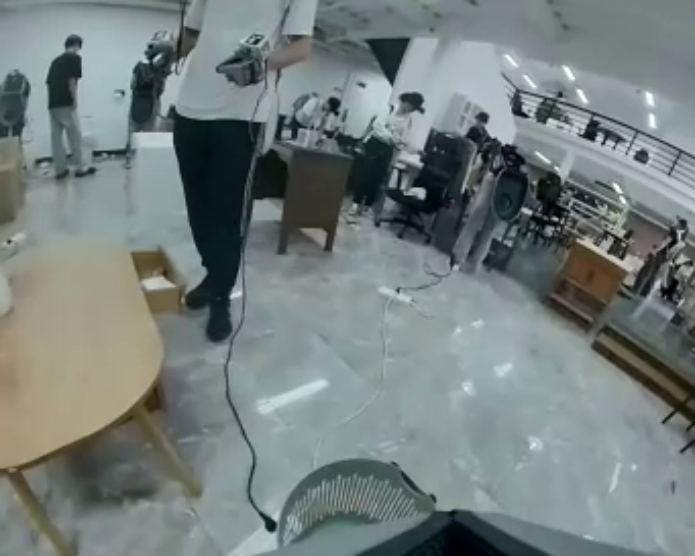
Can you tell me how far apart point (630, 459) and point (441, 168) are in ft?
11.437

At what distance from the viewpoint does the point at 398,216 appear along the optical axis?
3.874m

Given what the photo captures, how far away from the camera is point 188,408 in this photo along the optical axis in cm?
106.9

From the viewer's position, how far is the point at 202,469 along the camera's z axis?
2.821 feet

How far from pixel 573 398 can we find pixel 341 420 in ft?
4.641

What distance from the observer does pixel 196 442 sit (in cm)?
94.4

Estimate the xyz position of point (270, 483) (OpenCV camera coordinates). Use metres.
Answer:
(-0.277, 0.603, 0.843)

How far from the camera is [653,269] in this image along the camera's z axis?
9.531ft

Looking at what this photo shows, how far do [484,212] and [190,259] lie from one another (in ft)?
8.024

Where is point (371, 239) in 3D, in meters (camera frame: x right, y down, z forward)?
(0.232, -0.383, 3.155)

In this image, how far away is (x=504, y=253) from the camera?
3360 mm

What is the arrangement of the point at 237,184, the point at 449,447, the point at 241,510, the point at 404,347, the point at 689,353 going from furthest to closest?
the point at 689,353, the point at 404,347, the point at 237,184, the point at 449,447, the point at 241,510

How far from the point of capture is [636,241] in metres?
3.574

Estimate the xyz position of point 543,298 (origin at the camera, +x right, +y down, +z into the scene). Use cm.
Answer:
(206.3, 13.4, 288.1)

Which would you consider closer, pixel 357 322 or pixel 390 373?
pixel 390 373

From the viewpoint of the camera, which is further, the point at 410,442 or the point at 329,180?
the point at 329,180

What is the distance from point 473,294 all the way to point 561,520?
6.466ft

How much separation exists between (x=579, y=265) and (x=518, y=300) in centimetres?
71.1

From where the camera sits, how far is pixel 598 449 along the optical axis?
1.042 m

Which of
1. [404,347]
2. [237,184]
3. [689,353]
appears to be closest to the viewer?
[237,184]

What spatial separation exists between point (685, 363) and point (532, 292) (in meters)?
1.848

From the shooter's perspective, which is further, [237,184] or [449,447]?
[237,184]

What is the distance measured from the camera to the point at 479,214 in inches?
111.73
